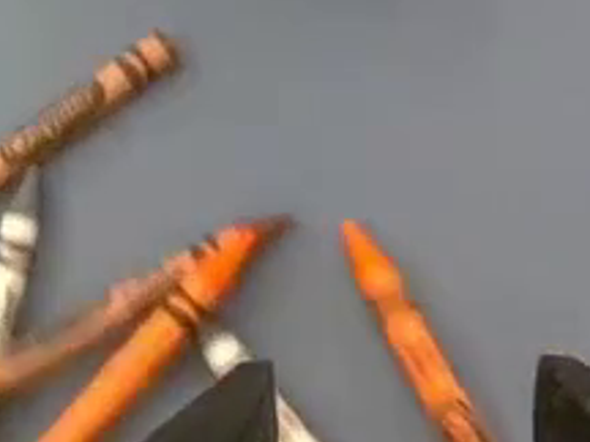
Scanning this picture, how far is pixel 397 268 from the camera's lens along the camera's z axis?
197 mm

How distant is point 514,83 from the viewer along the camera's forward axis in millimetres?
204

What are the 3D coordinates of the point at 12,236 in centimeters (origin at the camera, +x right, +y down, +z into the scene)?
(-6.5, 0.4, 20.8)

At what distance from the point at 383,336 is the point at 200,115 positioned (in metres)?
0.068

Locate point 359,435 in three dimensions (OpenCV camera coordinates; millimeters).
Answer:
(14, 46, 189)

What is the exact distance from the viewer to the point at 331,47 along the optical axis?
0.699ft

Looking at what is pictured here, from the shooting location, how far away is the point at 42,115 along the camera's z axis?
0.214 m

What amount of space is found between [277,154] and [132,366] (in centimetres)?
5.9

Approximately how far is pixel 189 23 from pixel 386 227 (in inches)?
2.79

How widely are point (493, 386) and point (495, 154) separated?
52mm

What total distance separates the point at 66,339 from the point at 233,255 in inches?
1.68

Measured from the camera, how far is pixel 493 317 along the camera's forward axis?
0.191 meters

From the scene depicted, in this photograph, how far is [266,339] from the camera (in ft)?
0.649

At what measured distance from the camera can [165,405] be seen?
0.647 ft

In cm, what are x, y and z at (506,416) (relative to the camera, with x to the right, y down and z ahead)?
(4.5, 4.1, 18.6)

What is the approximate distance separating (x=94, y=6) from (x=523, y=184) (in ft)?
0.374

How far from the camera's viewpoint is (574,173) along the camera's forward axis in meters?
0.197

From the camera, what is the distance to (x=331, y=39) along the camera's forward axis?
21.4cm
